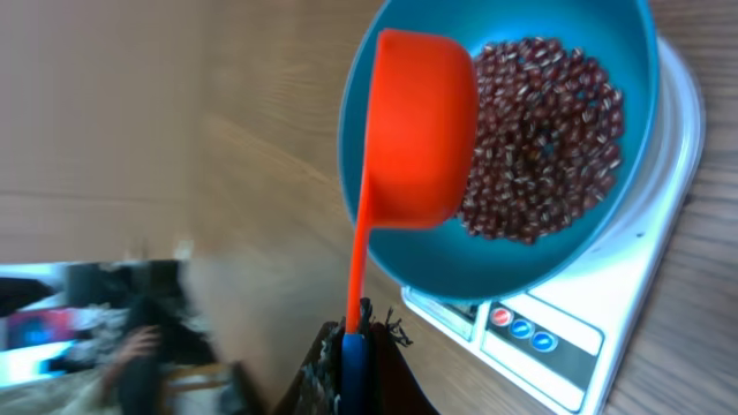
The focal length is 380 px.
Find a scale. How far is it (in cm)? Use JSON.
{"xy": [549, 334], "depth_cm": 21.3}
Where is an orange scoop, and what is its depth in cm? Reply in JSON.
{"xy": [421, 117], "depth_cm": 9.4}
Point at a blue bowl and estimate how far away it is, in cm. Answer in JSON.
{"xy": [459, 266], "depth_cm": 20.6}
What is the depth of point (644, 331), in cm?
19.5
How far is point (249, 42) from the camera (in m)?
0.646
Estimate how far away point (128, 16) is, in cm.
71.1
